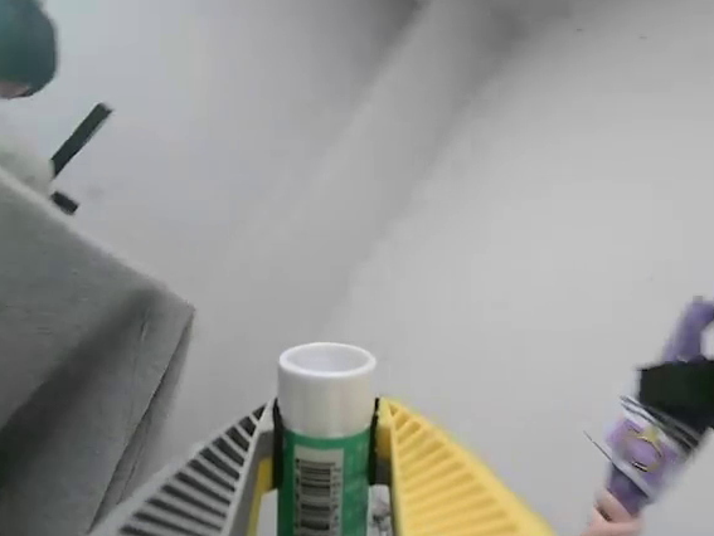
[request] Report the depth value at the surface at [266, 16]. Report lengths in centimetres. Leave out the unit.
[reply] 204.2
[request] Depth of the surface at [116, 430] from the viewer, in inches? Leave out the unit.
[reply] 21.3
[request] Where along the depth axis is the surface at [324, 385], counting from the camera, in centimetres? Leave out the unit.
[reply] 11.2
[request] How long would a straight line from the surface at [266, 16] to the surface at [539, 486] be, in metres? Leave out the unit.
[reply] 1.794
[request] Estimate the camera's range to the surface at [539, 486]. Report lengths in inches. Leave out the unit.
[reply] 35.1
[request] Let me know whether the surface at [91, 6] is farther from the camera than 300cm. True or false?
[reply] False.
